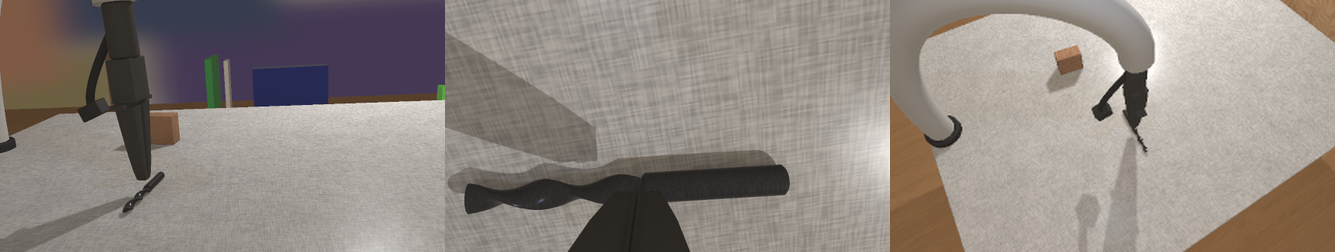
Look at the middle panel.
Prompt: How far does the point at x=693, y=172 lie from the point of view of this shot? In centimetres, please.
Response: 12.9 centimeters from the camera.

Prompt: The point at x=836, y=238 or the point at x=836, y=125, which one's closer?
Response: Pretty sure it's the point at x=836, y=125.

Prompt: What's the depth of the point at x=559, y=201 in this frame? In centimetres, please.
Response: About 13.1 centimeters.

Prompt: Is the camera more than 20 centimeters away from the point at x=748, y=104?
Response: no

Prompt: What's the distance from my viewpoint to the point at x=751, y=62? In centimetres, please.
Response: Somewhere near 11.9 centimeters.

